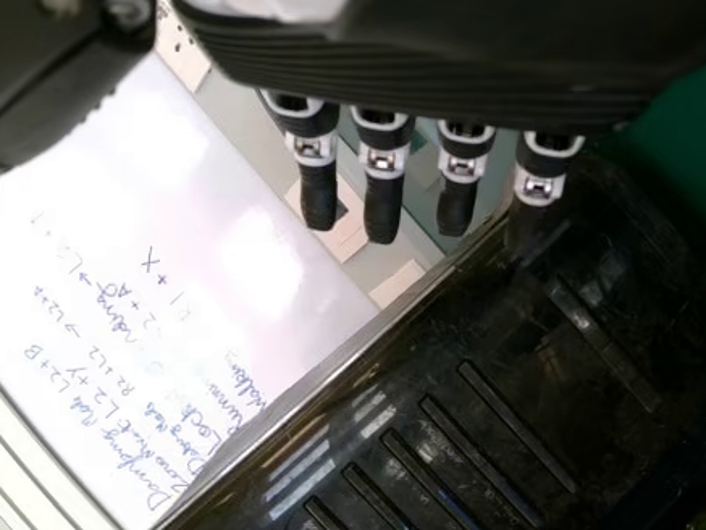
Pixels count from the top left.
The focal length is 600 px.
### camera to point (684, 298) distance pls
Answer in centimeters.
approx. 20.0 centimeters

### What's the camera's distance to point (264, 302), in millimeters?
approx. 748 millimeters

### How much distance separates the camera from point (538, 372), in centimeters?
approx. 19.9 centimeters

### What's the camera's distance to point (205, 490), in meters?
approx. 0.205 meters

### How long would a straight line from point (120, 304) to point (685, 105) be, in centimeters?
approx. 69.3 centimeters

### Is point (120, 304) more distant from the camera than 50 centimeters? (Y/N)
Y

